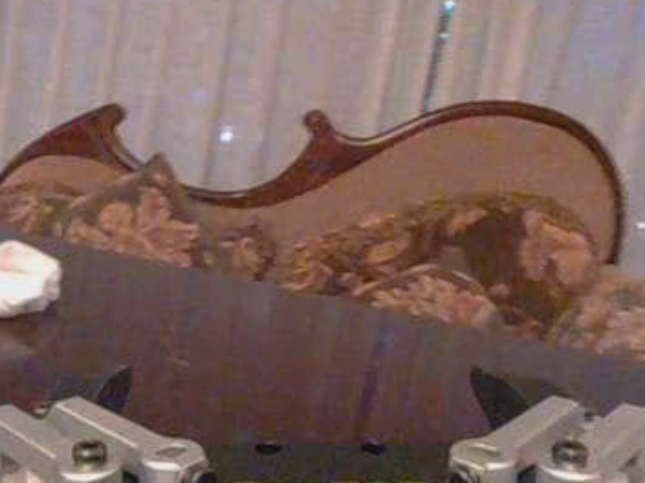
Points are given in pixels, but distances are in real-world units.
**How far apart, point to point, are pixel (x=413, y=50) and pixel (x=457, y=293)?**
roughly 1.20 m

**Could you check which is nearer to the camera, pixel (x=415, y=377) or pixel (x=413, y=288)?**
pixel (x=415, y=377)

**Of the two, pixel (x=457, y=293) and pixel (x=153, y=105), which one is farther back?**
pixel (x=153, y=105)

